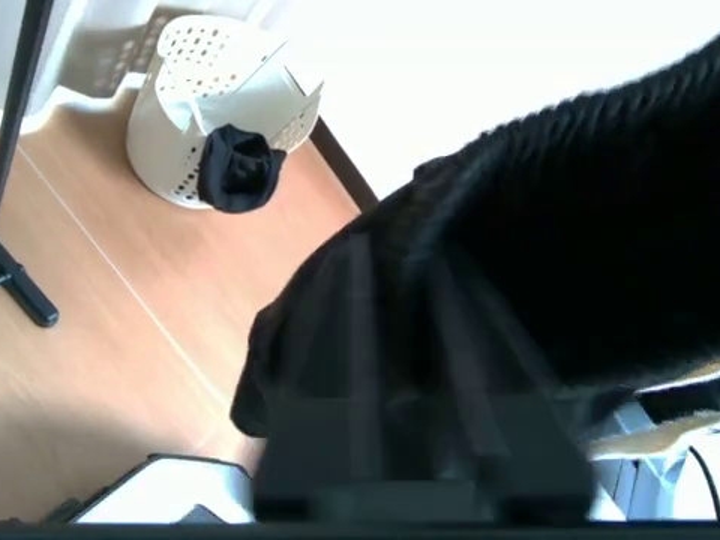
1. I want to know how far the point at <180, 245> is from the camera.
47 inches
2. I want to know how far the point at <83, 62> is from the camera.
40 inches
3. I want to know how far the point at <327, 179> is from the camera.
65 inches
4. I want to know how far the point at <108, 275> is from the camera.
42 inches
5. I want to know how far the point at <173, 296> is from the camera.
45 inches
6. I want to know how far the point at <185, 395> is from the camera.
42 inches
